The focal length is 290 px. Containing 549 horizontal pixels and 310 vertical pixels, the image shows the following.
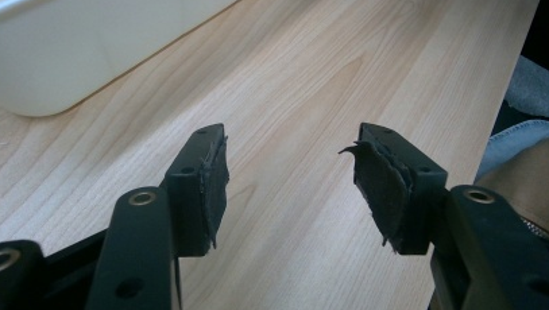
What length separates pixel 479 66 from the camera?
27.0 cm

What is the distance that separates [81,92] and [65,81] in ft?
0.046

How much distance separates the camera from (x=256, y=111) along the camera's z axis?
20.1cm

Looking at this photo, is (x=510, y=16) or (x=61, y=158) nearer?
(x=61, y=158)

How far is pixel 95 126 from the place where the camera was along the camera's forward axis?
173 millimetres

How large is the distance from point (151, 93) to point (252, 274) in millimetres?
129

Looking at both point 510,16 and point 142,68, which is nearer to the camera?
point 142,68

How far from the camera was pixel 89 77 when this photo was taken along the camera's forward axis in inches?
6.61

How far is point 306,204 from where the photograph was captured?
18.2 cm

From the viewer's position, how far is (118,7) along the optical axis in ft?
0.491

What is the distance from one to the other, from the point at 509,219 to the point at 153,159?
165 millimetres

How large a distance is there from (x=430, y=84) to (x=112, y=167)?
0.817 ft

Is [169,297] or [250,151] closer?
[169,297]

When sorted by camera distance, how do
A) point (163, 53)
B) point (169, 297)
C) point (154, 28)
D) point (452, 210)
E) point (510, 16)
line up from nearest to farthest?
point (169, 297), point (452, 210), point (154, 28), point (163, 53), point (510, 16)

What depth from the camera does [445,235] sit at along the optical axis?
75mm

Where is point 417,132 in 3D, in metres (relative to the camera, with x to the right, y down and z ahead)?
(0.109, -0.017, 0.224)

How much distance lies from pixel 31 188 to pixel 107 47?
8.6 centimetres

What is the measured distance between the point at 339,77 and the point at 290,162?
85mm

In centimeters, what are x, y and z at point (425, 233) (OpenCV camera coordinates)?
(4.1, 2.2, 8.1)

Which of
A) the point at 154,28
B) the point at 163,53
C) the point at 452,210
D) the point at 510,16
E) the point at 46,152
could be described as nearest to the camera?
the point at 452,210

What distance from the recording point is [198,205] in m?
0.078

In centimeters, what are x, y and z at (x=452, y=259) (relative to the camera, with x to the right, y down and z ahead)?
(4.3, 2.5, 7.1)

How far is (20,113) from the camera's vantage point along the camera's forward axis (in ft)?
0.509
